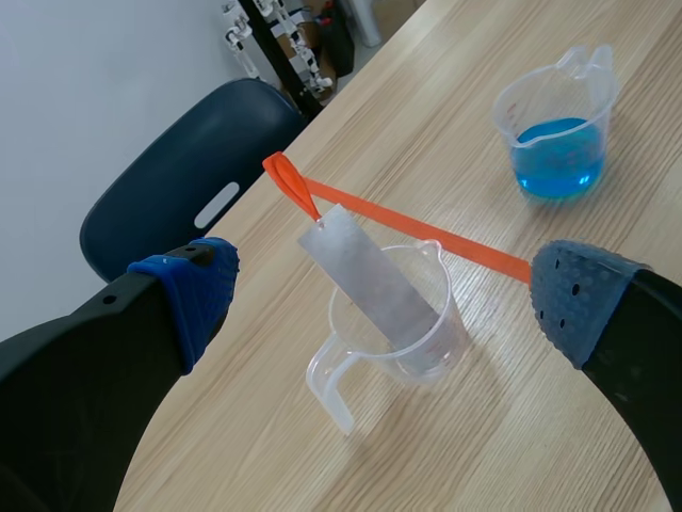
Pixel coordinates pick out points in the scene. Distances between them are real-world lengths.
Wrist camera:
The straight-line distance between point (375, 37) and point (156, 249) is 2113 mm.
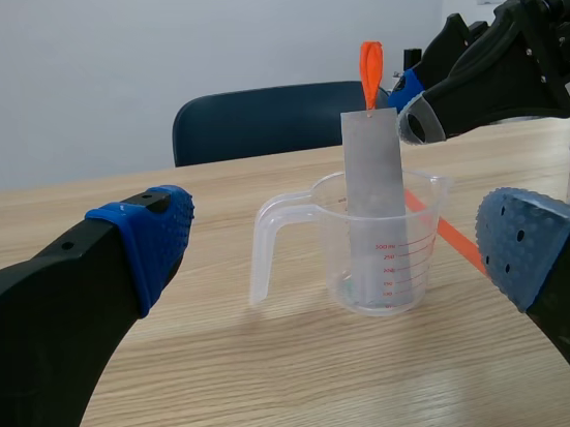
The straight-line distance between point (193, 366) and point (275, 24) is 1317 mm.
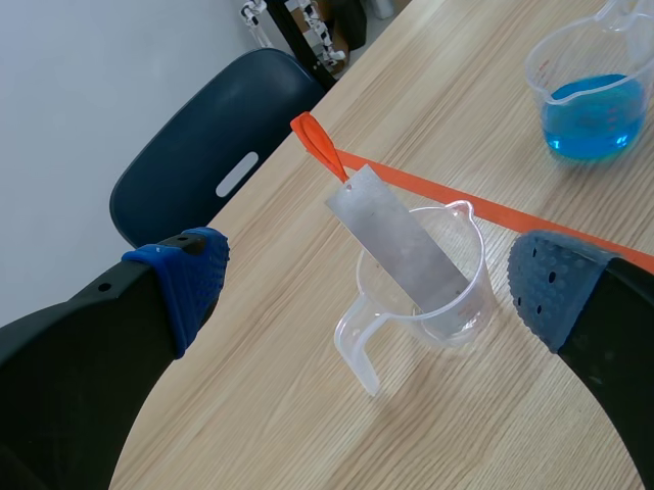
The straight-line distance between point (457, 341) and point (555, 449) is 93 mm.
